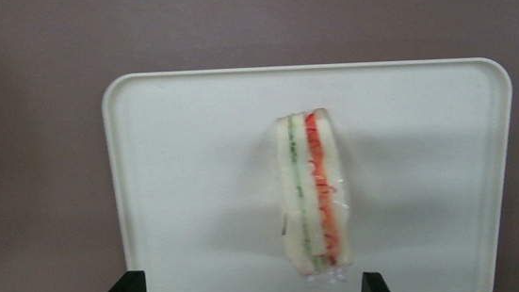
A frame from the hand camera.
Prompt: The sandwich at (313,204) is to the right of the end effector, true? True or false?
Response: True.

Prompt: Tell me the along-axis distance from the gripper's tips to the sandwich at (313,204). Measure in inches.
Response: Roughly 5.5 inches.

